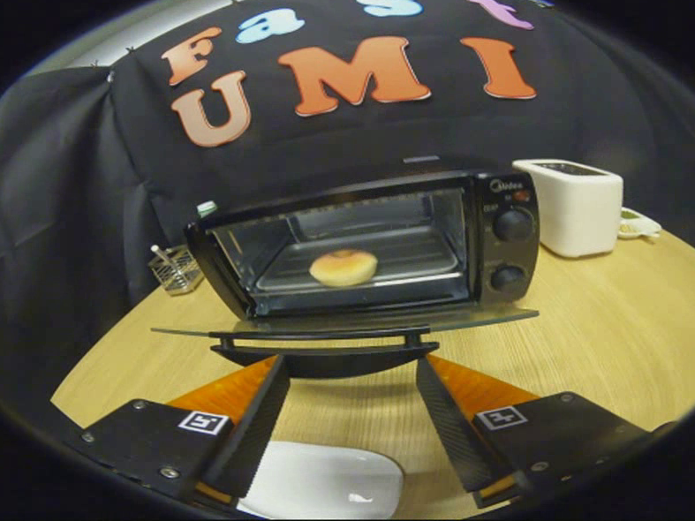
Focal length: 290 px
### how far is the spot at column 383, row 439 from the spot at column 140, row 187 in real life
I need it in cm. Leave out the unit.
111.3

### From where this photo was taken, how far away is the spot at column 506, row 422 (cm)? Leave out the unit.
6.8

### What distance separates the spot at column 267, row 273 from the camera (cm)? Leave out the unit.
36.4

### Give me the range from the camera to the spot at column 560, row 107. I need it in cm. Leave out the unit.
51.4

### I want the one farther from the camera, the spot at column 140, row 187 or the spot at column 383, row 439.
spot at column 140, row 187

